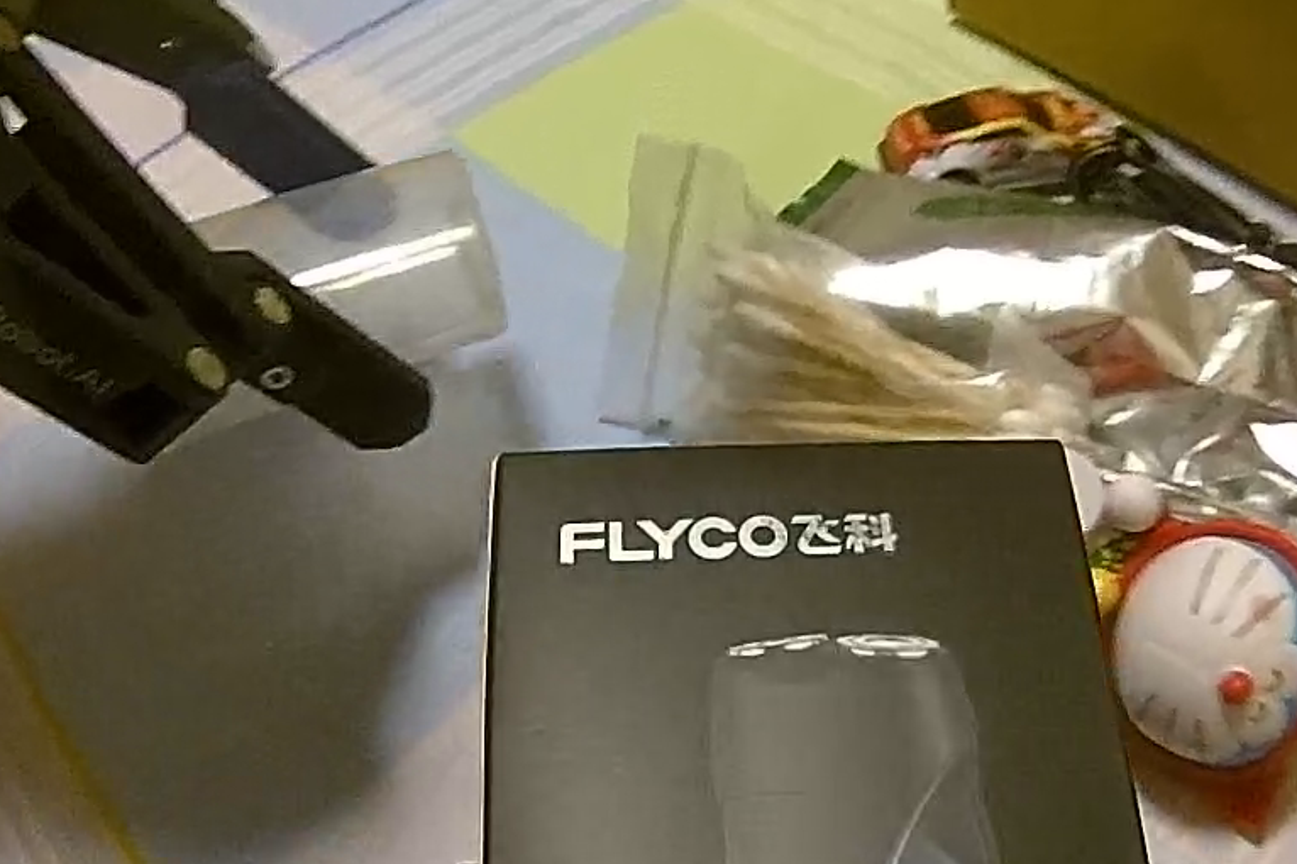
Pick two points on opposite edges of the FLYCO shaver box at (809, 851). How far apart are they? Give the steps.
True size ≈ 6.9 cm
Edges: (485, 860), (1140, 843)
Size in the image = √((1140 − 485)² + (860 − 843)²) = 655 px
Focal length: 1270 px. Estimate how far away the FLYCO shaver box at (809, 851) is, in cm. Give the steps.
Distance = focal length × true size / size in the image = 1270 × 6.9 / 655 = 13.4 cm
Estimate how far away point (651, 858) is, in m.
0.126
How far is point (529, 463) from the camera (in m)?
0.150
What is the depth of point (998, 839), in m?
0.130
